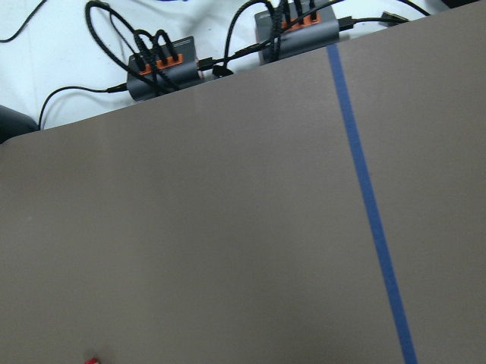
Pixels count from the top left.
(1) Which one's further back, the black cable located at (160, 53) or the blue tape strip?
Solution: the black cable
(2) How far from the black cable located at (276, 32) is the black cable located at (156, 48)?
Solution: about 145 mm
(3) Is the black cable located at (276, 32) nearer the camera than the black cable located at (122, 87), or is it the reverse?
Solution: the black cable located at (276, 32)
